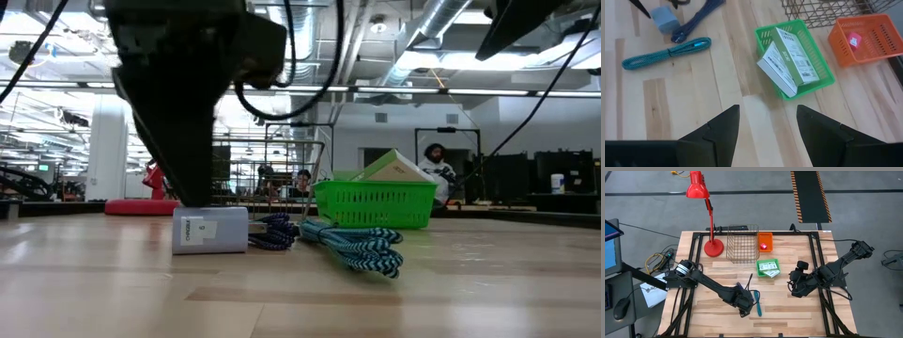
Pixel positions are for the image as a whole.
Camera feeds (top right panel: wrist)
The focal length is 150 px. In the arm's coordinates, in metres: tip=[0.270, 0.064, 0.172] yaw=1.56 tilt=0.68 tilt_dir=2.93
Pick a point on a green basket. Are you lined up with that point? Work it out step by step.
Green basket: at (794, 58)
Where the gripper would land if lowered vertically: (744, 123)
Error right in the image ≈ 0.080 m
Error up in the image ≈ 0.109 m
Image right, in the arm's axes = (cos(yaw), sin(yaw)) = (cos(1.56), sin(1.56)) = (0.011, 1.000)
Image up, in the arm's axes = (-sin(yaw), cos(yaw)) = (-1.000, 0.011)
Move = error right × image right + error up × image up = 0.080 × (0.011, 1.000) + 0.109 × (-1.000, 0.011) = (-0.108, 0.081) m
New position = tip + move = (0.270, 0.064) + (-0.108, 0.081) = (0.162, 0.145) m
Distance to move = √((-0.108)² + 0.081²) = 0.135 m
Lined up (within 0.02 m)? 0.135 ≥ 0.02, so no
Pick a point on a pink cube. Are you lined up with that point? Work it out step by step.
Pink cube: at (854, 40)
Where the gripper would land if lowered vertically: (744, 123)
Error right in the image ≈ 0.251 m
Error up in the image ≈ 0.189 m
Image right, in the arm's axes = (cos(yaw), sin(yaw)) = (cos(1.56), sin(1.56)) = (0.011, 1.000)
Image up, in the arm's axes = (-sin(yaw), cos(yaw)) = (-1.000, 0.011)
Move = error right × image right + error up × image up = 0.251 × (0.011, 1.000) + 0.189 × (-1.000, 0.011) = (-0.186, 0.253) m
New position = tip + move = (0.270, 0.064) + (-0.186, 0.253) = (0.084, 0.317) m
Distance to move = √((-0.186)² + 0.253²) = 0.314 m
Lined up (within 0.02 m)? 0.314 ≥ 0.02, so no
